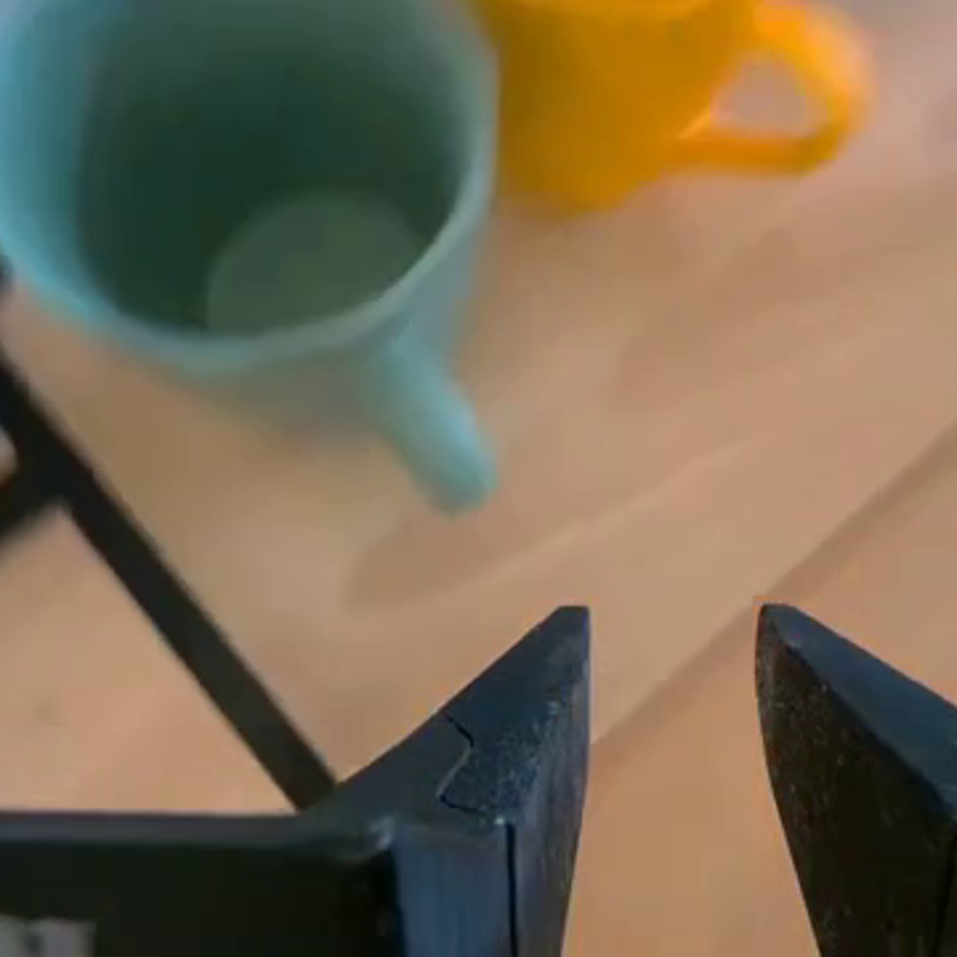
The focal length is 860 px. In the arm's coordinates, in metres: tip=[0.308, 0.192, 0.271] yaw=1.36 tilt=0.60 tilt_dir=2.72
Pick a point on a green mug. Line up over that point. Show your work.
Green mug: at (229, 147)
Where the gripper would land: (522, 680)
Error right in the image ~ -0.086 m
Error up in the image ~ 0.121 m
Image right, in the arm's axes = (cos(yaw), sin(yaw)) = (cos(1.36), sin(1.36)) = (0.209, 0.978)
Image up, in the arm's axes = (-sin(yaw), cos(yaw)) = (-0.978, 0.209)
Move = error right * image right + error up * image up = -0.086 * (0.209, 0.978) + 0.121 * (-0.978, 0.209) = (-0.136, -0.059) m
Target = tip + move = (0.308, 0.192) + (-0.136, -0.059) = (0.172, 0.133) m
Distance to move = sqrt((-0.136)**2 + (-0.059)**2) = 0.148 m
Lined up before moving (within 0.02 m)? 0.148 >= 0.02, so no
